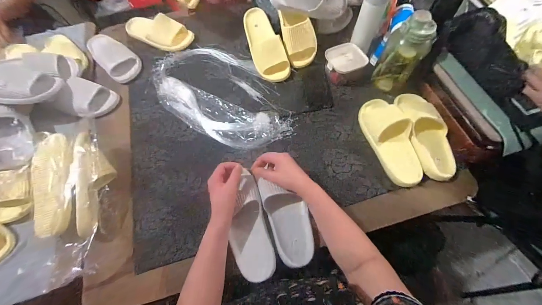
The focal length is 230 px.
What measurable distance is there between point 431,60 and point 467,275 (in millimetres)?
1012

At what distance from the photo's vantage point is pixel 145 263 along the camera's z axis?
515 mm

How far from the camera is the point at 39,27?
0.960m

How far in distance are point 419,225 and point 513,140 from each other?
1.011 feet

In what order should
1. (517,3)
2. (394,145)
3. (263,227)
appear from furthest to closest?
(517,3), (394,145), (263,227)

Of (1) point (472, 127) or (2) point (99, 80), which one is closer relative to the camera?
(1) point (472, 127)

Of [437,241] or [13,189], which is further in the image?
[437,241]

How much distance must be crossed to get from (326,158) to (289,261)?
0.281m

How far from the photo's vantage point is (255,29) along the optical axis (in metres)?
0.740

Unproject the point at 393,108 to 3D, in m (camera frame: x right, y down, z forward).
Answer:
(0.344, -0.124, 0.641)

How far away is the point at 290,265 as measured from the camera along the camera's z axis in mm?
490

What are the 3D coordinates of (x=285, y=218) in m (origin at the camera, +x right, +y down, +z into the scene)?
(0.033, 0.154, 0.531)

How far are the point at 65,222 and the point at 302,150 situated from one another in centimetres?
58.8

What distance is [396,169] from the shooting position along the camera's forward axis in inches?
22.64

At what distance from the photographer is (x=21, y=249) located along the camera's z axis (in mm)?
545

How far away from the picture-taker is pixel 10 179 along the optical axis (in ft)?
1.789

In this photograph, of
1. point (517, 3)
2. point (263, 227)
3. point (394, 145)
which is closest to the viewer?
point (263, 227)

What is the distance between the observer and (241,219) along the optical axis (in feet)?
1.752

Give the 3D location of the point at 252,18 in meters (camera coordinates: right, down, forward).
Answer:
(-0.060, -0.438, 0.745)

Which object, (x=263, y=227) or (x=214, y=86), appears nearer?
(x=263, y=227)

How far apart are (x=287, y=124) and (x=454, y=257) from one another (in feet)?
3.544

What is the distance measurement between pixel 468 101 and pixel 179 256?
80.5 cm

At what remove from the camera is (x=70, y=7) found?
1.994m
